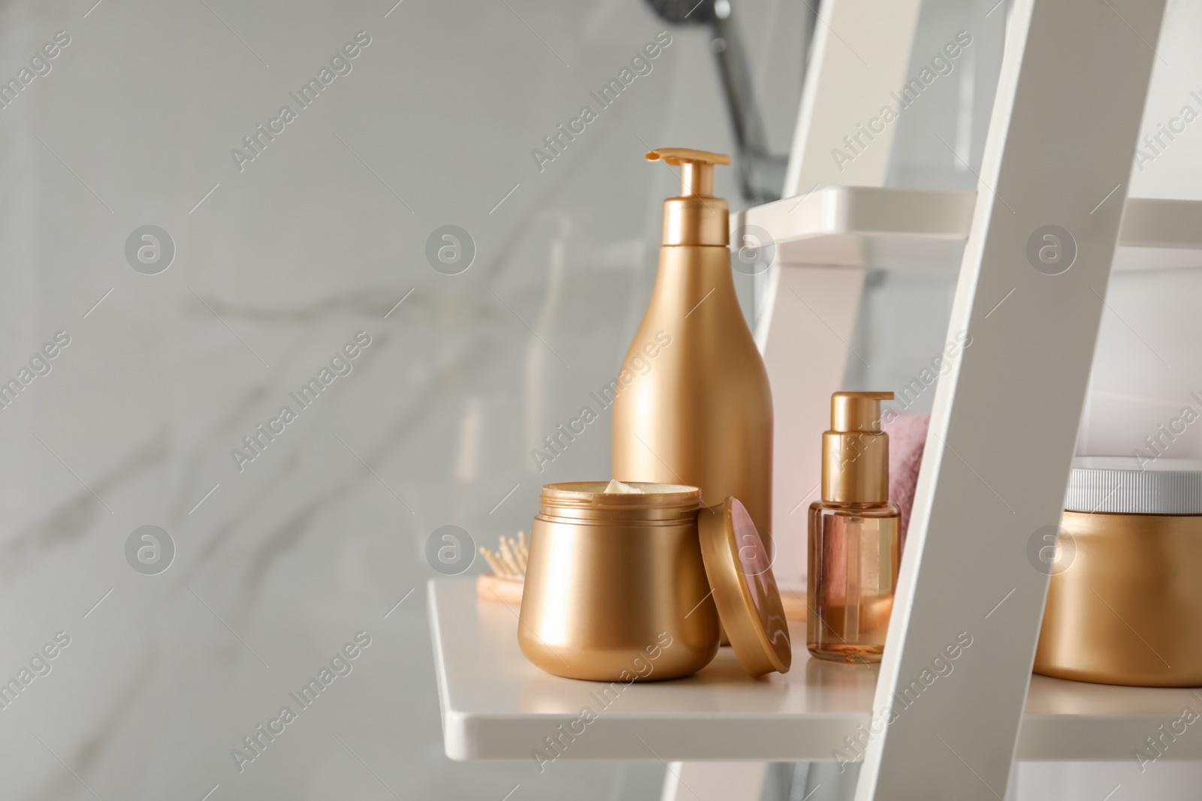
lens-to-pink towel @ column 905, row 462 distance - 0.761 metres
distance camera to the spot at pixel column 1179, row 324 - 0.779 metres
camera range to the pump nozzle @ column 856, row 450 - 0.691 metres
the gold cosmetic jar @ column 646, row 585 range from camera - 0.633 metres
camera range to the gold pump dispenser bottle @ column 696, row 360 - 0.714 metres
distance camera to the small amber glass bottle @ column 853, row 534 - 0.684 metres
larger camera distance the spot at pixel column 967, row 447 or the spot at pixel column 791, row 410 - the spot at pixel column 791, row 410
the spot at pixel column 551, row 547 camera depth - 0.651 metres
